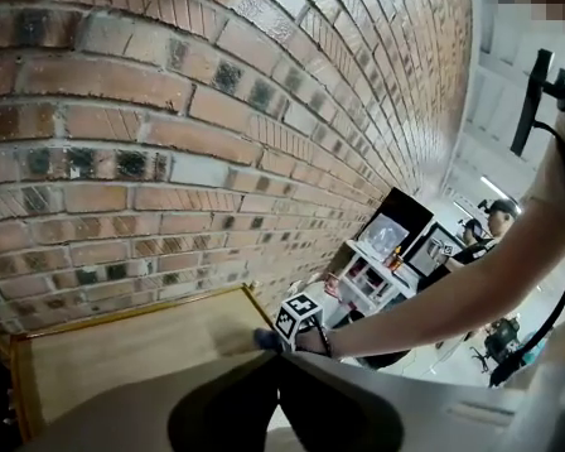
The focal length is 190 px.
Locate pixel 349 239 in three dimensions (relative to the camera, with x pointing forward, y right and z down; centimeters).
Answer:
(134.2, 48.7, 8.7)

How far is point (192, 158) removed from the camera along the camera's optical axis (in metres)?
0.332

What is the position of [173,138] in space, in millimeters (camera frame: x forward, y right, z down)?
(287, -178, -152)

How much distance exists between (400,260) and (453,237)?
58.7cm

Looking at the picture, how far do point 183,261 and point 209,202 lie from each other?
18.0 centimetres

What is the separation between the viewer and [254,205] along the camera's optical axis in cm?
51.8

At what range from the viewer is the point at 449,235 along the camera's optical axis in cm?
128.0

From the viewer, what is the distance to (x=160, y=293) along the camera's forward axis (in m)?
0.459

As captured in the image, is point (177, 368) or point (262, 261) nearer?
point (177, 368)

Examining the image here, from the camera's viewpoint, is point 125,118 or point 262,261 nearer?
point 125,118

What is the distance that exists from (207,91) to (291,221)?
19.23 inches

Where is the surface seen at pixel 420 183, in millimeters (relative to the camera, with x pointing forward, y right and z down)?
(1899, 1524, -517)

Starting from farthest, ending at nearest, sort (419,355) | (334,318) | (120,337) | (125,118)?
(419,355) > (334,318) > (120,337) > (125,118)

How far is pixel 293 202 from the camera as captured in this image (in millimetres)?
630

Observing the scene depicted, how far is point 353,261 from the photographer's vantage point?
1.279 metres

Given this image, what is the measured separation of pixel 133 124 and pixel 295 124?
0.335 meters

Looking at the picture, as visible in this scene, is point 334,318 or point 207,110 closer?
point 207,110

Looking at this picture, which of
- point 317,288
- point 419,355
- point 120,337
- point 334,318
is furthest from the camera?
point 419,355

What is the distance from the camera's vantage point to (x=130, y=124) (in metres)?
0.229

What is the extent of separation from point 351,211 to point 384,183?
0.318m

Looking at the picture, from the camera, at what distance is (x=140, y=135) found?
24.9 cm

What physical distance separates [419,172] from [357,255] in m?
1.062

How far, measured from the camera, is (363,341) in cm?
26.9
